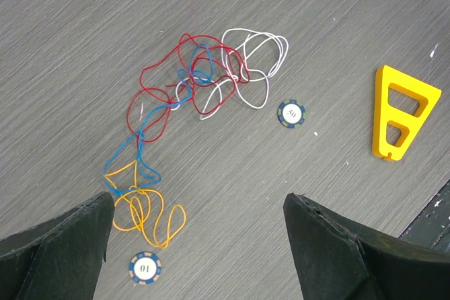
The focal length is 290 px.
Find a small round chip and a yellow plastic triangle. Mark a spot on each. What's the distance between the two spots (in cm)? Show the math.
Small round chip: pixel (146, 262), depth ≈ 36.6 cm
Yellow plastic triangle: pixel (391, 79), depth ≈ 41.2 cm
Offset across the image ≈ 42.0 cm
Depth offset = 41.2 - 36.6 = 4.6 cm
Total distance = √(offset across the image² + depth offset²) = √(42.0² + 4.6²) = 42.3 cm
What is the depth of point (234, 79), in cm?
39.9
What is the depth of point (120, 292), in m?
0.363
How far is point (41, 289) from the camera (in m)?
0.080
